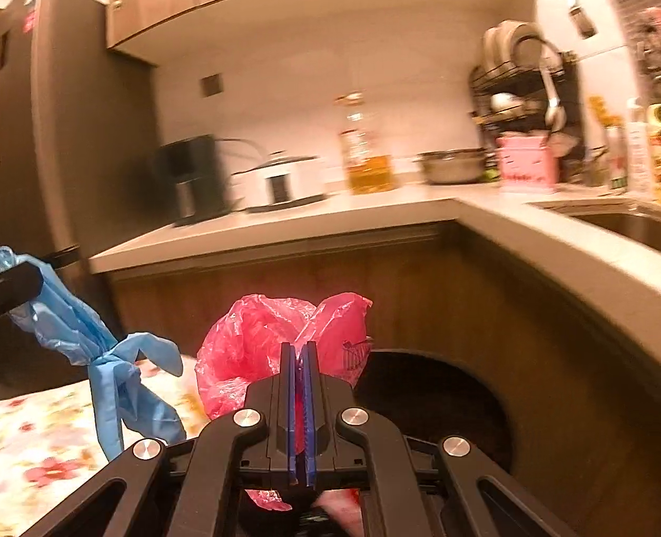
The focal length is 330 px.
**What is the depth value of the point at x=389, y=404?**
0.322 m

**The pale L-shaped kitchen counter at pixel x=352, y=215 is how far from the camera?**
0.715 m

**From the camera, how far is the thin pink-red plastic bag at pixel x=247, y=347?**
0.139 m

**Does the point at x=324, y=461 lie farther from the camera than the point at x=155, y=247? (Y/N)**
N

